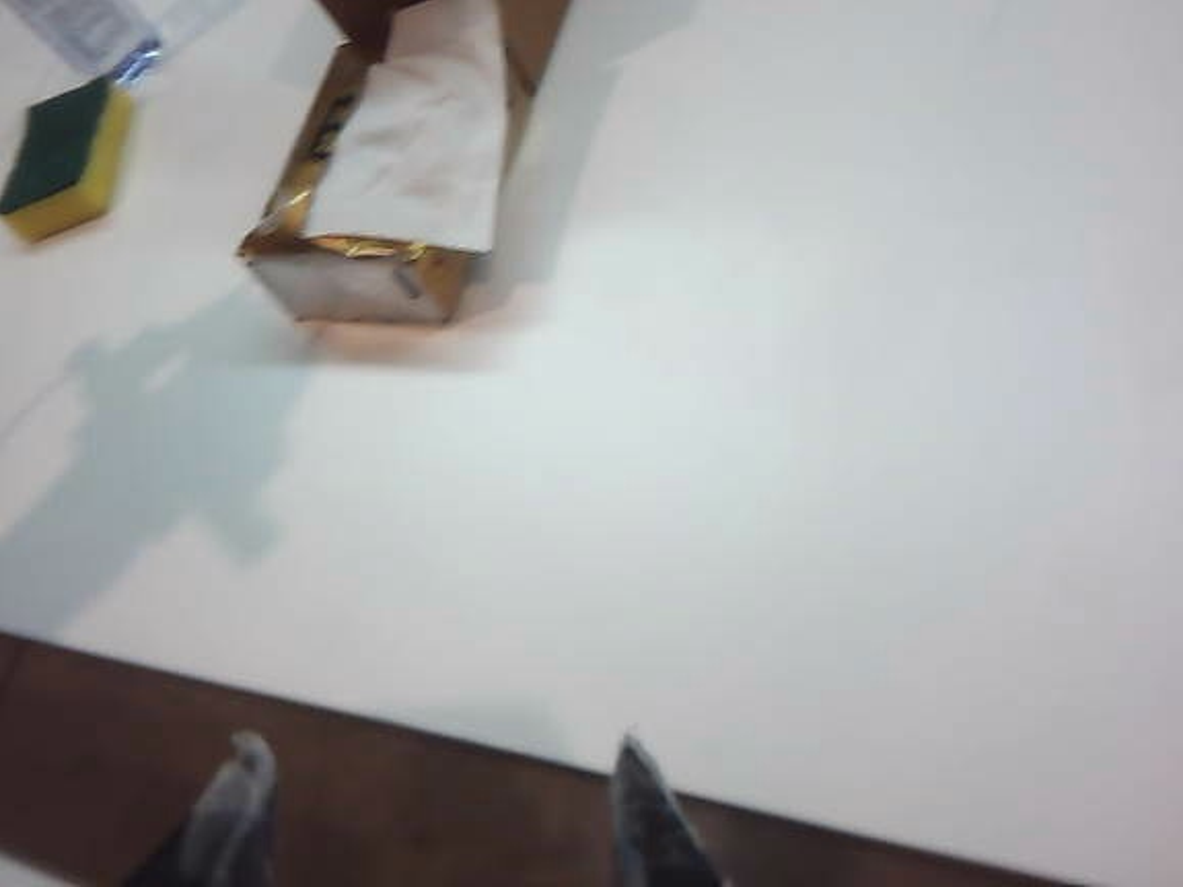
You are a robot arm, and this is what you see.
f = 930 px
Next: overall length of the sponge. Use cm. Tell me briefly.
Around 11.8 cm, longest side.

